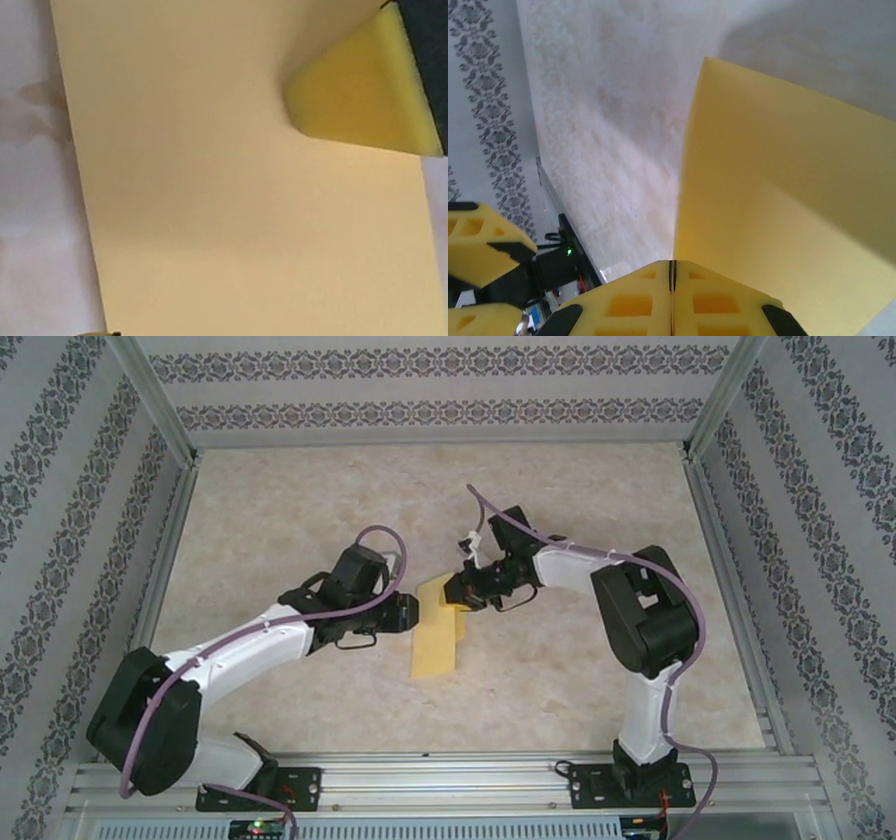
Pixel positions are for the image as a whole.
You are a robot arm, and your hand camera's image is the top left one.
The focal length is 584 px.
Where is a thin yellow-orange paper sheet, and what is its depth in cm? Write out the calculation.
Location: (226, 176)
Opposite edges: (88, 222), (421, 165)
Size in the image = √((421 − 88)² + (222 − 165)²) = 338 px
Real size ≈ 9.6 cm
Distance from the camera = focal length × real size / size in the image = 584 × 9.6 / 338 = 16.6 cm
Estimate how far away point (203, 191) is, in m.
0.168
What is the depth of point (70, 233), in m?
0.178
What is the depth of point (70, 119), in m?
0.181
